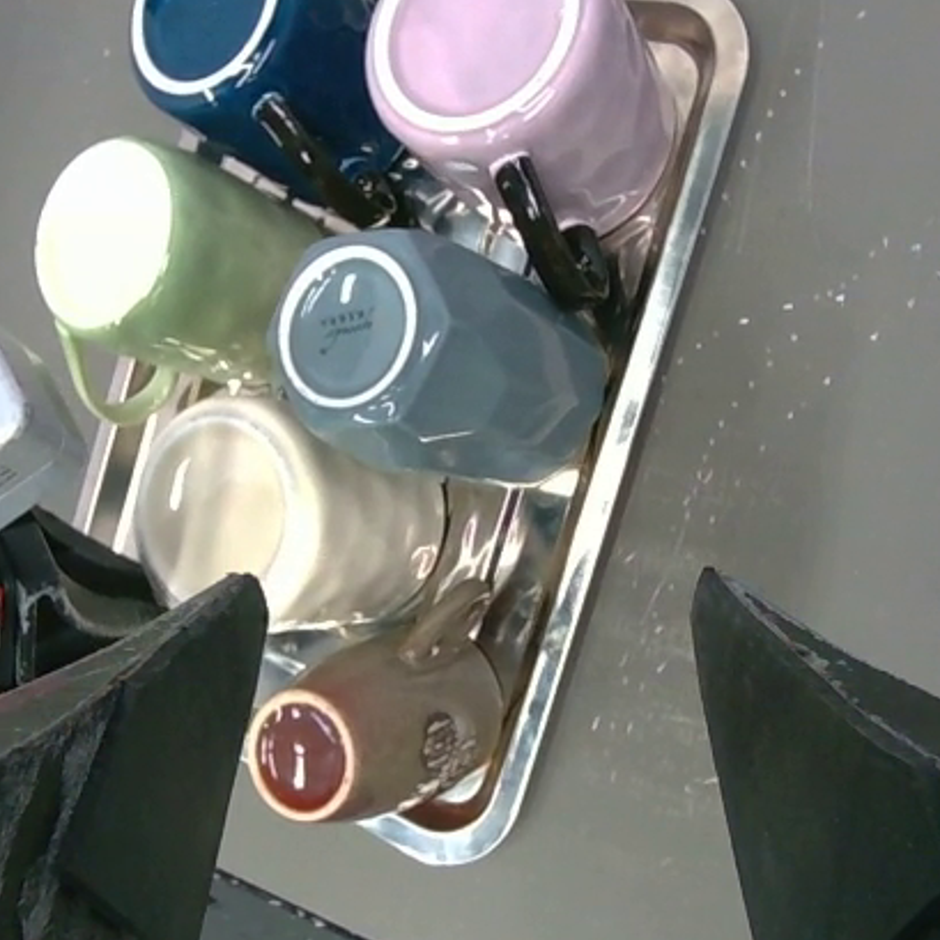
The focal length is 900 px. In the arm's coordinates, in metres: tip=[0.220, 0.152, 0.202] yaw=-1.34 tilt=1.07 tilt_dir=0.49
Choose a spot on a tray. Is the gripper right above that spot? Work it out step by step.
Tray: at (534, 538)
Going straight down, the gripper lands at: (711, 598)
Gap right in the image ≈ -0.068 m
Gap up in the image ≈ 0.023 m
Image right, in the arm's axes = (cos(yaw), sin(yaw)) = (cos(-1.34), sin(-1.34)) = (0.229, -0.973)
Image up, in the arm's axes = (-sin(yaw), cos(yaw)) = (0.973, 0.229)
Move = gap right × image right + gap up × image up = -0.068 × (0.229, -0.973) + 0.023 × (0.973, 0.229) = (0.007, 0.071) m
Target = tip + move = (0.220, 0.152) + (0.007, 0.071) = (0.227, 0.223) m
Length of the move = √(0.007² + 0.071²) = 0.071 m
Lined up (within 0.02 m)? 0.071 ≥ 0.02, so no
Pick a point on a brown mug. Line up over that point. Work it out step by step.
Brown mug: at (396, 715)
Going straight down, the gripper lands at: (711, 598)
Gap right in the image ≈ -0.090 m
Gap up in the image ≈ -0.038 m
Image right, in the arm's axes = (cos(yaw), sin(yaw)) = (cos(-1.34), sin(-1.34)) = (0.229, -0.973)
Image up, in the arm's axes = (-sin(yaw), cos(yaw)) = (0.973, 0.229)
Move = gap right × image right + gap up × image up = -0.090 × (0.229, -0.973) + (-0.038) × (0.973, 0.229) = (-0.058, 0.079) m
Target = tip + move = (0.220, 0.152) + (-0.058, 0.079) = (0.162, 0.231) m
Length of the move = √((-0.058)² + 0.079²) = 0.098 m
Already lined up (within 0.02 m)? 0.098 ≥ 0.02, so no
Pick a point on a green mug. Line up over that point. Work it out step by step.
Green mug: at (166, 263)
Going straight down, the gripper lands at: (711, 598)
Gap right in the image ≈ -0.171 m
Gap up in the image ≈ 0.118 m
Image right, in the arm's axes = (cos(yaw), sin(yaw)) = (cos(-1.34), sin(-1.34)) = (0.229, -0.973)
Image up, in the arm's axes = (-sin(yaw), cos(yaw)) = (0.973, 0.229)
Move = gap right × image right + gap up × image up = -0.171 × (0.229, -0.973) + 0.118 × (0.973, 0.229) = (0.076, 0.193) m
Target = tip + move = (0.220, 0.152) + (0.076, 0.193) = (0.296, 0.345) m
Length of the move = √(0.076² + 0.193²) = 0.207 m
Already lined up (within 0.02 m)? 0.207 ≥ 0.02, so no
